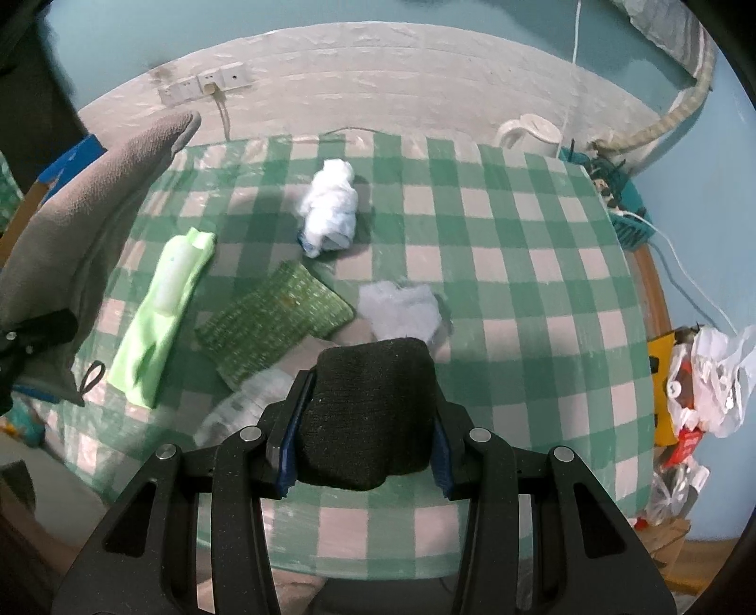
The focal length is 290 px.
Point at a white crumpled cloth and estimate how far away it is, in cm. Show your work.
Location: (330, 208)
Edges: (296, 211), (358, 205)
Apparent span = sqrt((358 - 296)**2 + (211 - 205)**2) = 62 px
Real span ~ 5.0 cm
Depth = focal length * real span / apparent span = 290 * 5.0 / 62 = 23.4 cm
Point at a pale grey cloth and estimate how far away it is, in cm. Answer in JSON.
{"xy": [402, 311], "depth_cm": 18.8}
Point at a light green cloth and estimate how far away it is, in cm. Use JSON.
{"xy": [165, 303], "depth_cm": 21.4}
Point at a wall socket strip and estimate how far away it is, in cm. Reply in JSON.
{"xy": [201, 81], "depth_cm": 57.0}
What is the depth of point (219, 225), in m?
0.257
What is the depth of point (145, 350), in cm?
19.7
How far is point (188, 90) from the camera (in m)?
0.591
